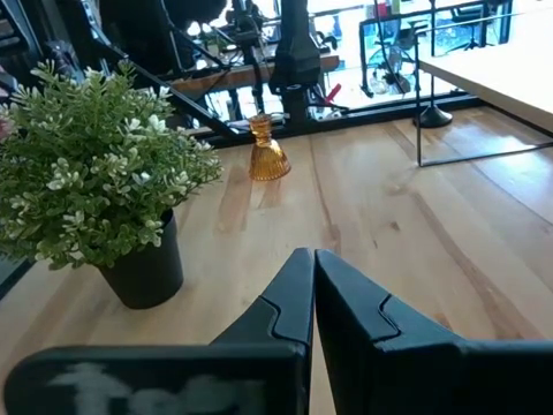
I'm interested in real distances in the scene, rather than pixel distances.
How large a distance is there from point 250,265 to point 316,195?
16.1 cm

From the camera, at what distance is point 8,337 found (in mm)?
364

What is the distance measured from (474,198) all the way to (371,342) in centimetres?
43.6

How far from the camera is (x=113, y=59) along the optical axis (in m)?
0.694

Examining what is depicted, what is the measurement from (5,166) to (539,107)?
1.227 feet

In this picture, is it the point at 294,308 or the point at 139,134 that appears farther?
the point at 139,134

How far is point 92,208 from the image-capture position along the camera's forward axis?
26.1cm

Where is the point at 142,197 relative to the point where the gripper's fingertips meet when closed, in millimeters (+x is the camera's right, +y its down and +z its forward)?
(-111, -26, 168)

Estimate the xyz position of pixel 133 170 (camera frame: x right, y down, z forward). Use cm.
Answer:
(-10.3, -2.7, 27.2)

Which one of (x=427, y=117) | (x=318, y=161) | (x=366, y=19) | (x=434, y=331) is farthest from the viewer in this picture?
(x=366, y=19)

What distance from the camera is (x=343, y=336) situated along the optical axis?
0.247ft

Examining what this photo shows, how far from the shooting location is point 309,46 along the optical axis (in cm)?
66.6

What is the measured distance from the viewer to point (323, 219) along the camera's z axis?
0.457 metres

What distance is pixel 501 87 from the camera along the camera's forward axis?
30.8 cm

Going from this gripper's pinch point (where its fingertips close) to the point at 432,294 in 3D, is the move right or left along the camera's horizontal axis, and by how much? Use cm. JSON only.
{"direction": "right", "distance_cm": 12.1}

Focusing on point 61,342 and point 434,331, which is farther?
point 61,342

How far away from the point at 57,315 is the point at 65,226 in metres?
0.173

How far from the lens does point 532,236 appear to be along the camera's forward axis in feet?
1.173

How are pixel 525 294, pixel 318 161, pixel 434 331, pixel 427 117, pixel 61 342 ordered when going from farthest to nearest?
pixel 427 117, pixel 318 161, pixel 61 342, pixel 525 294, pixel 434 331

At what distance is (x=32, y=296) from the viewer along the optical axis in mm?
417

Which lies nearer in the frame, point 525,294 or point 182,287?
point 525,294

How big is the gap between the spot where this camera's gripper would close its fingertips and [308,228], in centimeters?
33.6

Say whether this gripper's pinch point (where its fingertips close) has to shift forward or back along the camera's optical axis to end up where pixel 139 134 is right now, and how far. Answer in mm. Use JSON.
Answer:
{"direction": "forward", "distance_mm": 171}

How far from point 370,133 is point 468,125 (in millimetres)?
168

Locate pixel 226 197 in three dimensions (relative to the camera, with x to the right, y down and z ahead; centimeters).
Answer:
(-7.4, -1.5, 56.1)

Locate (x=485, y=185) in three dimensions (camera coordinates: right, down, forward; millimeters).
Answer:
(260, -28, 459)

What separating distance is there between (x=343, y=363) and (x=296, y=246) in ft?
1.125
